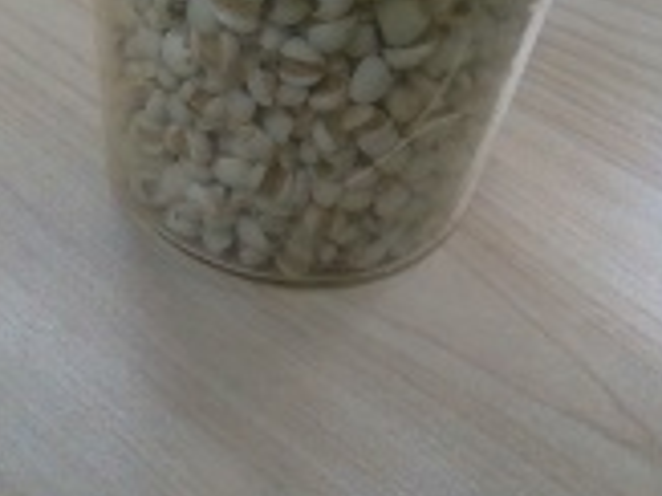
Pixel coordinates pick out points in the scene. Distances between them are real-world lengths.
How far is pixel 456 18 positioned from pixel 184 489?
0.245 ft

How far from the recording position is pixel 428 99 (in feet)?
0.408

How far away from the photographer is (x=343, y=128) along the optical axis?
0.410ft

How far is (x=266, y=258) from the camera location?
146 mm

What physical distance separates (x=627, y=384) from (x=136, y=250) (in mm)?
86

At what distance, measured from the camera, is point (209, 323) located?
0.144 metres

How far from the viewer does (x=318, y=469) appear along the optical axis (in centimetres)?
13.0

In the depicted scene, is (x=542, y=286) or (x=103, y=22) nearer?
(x=103, y=22)

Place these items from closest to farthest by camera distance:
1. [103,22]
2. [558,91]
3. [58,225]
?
[103,22], [58,225], [558,91]

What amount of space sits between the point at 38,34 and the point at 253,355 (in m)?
0.089

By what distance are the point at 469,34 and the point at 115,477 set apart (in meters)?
0.078

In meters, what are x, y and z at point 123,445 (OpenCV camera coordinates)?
(-0.031, 0.029, 0.128)

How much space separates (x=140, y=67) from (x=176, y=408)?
51 mm

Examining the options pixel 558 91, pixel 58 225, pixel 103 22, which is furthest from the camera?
pixel 558 91

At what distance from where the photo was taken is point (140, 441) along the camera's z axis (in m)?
0.129

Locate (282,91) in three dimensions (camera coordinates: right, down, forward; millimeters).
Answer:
(-7, -21, 120)

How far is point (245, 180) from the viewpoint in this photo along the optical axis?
0.440 feet

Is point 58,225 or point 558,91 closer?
point 58,225

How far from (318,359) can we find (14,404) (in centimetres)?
4.8

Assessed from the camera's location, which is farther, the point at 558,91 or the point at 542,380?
the point at 558,91

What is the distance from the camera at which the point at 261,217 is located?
139 millimetres

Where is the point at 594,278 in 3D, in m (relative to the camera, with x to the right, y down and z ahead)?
(0.047, 0.006, 0.162)

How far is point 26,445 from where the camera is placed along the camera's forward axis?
126 mm
